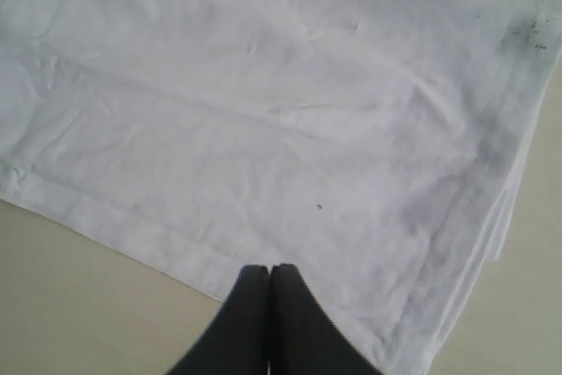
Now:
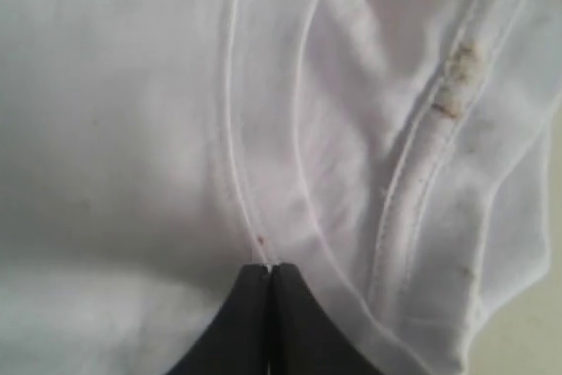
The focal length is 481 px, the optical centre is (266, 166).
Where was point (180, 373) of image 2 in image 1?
on the gripper
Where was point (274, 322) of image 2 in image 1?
on the gripper
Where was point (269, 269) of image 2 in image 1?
on the gripper
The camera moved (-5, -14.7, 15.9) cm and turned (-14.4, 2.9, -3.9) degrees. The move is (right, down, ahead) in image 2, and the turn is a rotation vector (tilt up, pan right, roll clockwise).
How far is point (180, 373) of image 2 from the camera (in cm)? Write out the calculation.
Match in image 1: it moves with the camera, so can't triangulate
Depth by eye ≈ 7.2 cm
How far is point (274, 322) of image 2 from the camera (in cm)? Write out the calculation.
Match in image 1: it moves with the camera, so can't triangulate
Depth by eye ≈ 9.9 cm
